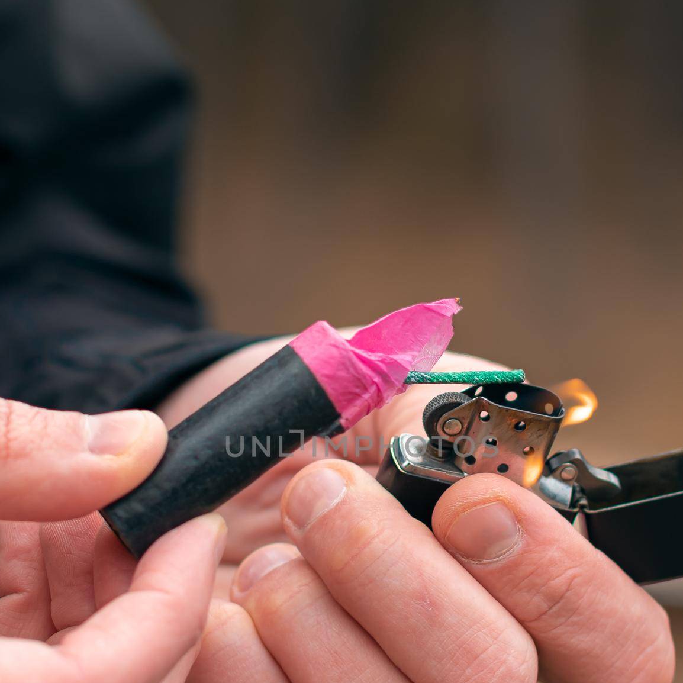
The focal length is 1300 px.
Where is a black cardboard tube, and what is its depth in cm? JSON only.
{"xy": [219, 445], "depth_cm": 19.1}
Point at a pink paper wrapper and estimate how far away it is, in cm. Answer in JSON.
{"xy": [376, 356], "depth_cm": 19.2}
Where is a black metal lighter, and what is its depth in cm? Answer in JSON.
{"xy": [610, 500], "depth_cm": 22.3}
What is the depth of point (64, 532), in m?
0.212
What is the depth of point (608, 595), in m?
0.220
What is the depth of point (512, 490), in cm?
21.0
